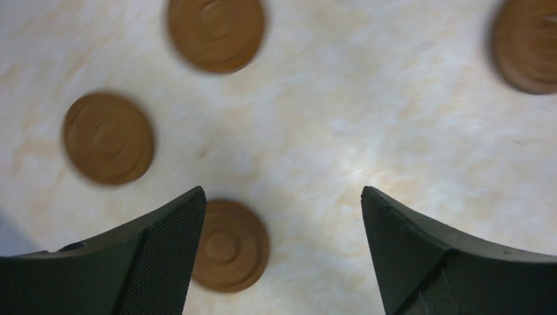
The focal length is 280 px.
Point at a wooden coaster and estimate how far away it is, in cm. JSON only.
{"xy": [109, 139], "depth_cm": 31.8}
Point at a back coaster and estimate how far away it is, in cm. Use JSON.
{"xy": [215, 26], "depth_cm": 29.4}
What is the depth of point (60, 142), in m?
0.33
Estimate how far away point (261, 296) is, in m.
0.33
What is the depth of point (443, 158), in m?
0.29
